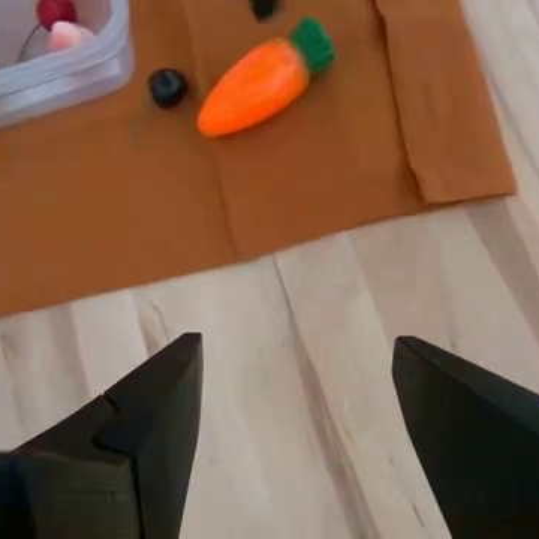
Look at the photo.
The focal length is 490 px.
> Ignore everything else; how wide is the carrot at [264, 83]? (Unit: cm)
Around 3.9 cm, I'd say.
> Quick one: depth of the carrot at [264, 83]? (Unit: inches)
It's 11.2 in away.
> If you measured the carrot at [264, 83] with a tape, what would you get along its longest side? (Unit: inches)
That's around 3.7 in.
